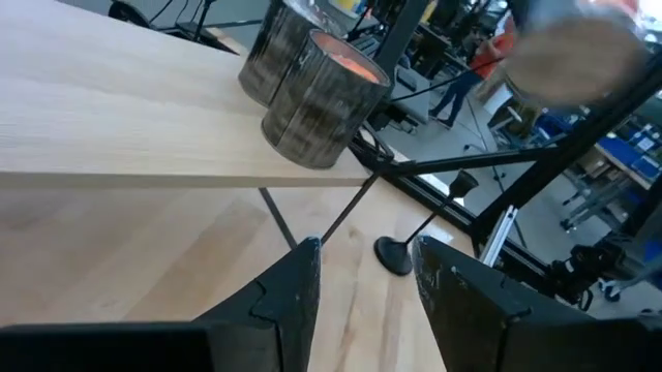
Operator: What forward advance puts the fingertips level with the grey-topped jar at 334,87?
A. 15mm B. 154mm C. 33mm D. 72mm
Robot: B
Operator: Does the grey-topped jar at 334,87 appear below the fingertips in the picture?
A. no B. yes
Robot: A
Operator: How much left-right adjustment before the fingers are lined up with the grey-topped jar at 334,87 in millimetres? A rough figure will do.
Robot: left 10mm
